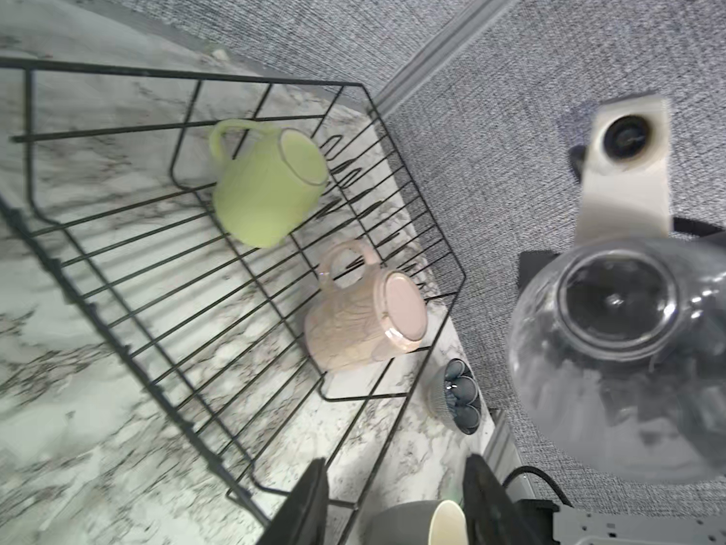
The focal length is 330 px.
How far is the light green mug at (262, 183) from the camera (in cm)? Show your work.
Physical span ≈ 11.5 cm
Endpoints: (249, 245), (275, 126)
Span in pixels = sqrt((275 - 249)^2 + (245 - 126)^2) = 122 px
Depth = focal length * physical span / span in pixels = 330 * 11.5 / 122 = 31.1 cm
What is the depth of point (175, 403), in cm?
27.8
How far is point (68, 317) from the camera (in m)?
0.245
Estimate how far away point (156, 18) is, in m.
0.407
